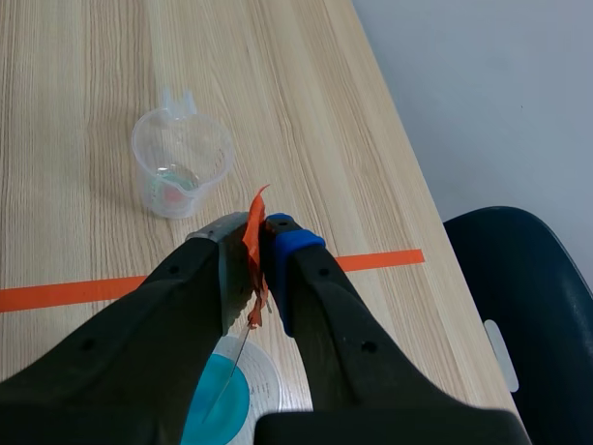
Query: How much farther than the spot at [490, 404] is the spot at [263, 49] from the camera? [millimeters]
Result: ~108 millimetres
Query: Which is closer to the camera if you compare the spot at [577, 252] and the spot at [37, 200]?
Result: the spot at [37, 200]
Query: The spot at [71, 138] to the spot at [577, 252], how far? [millimeters]
Result: ~1260 millimetres
Query: Which lies at a shorter distance from the camera: the spot at [71, 138] or the spot at [532, 400]?
Result: the spot at [71, 138]
Query: Measure the straight-line distance from the spot at [263, 49] to the spot at [490, 404]. [millimeters]
Result: ~597 millimetres
Query: Judging from the image, how far is the spot at [532, 400] from the spot at [37, 200]? [millimeters]
Result: ~681 millimetres
